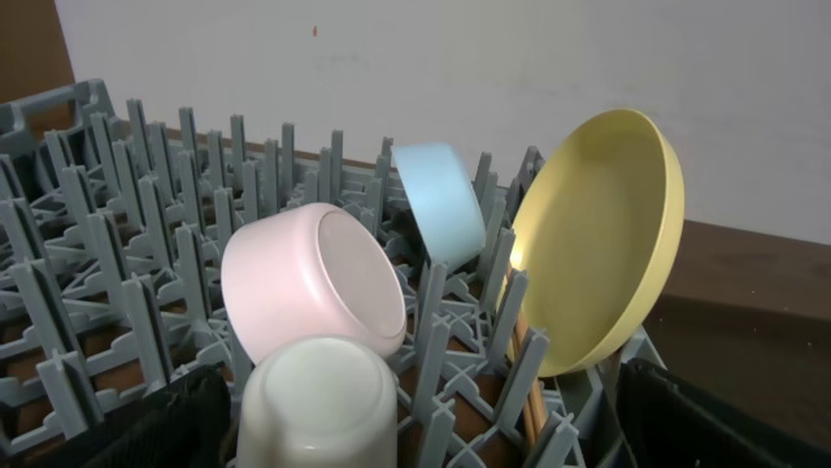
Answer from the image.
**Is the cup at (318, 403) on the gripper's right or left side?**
Left.

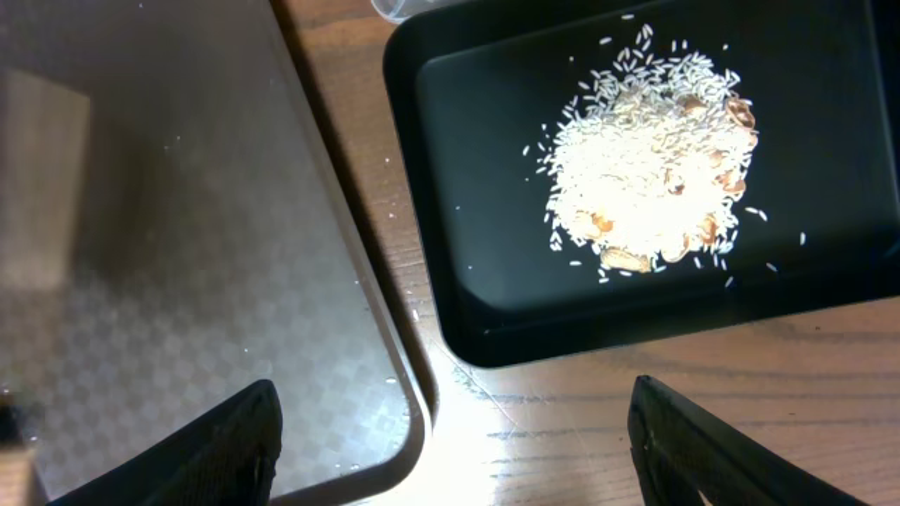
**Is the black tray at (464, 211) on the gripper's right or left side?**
Right.

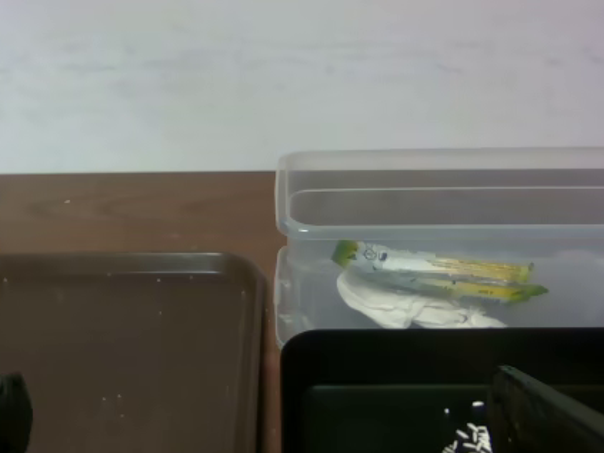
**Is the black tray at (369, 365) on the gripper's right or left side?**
Right.

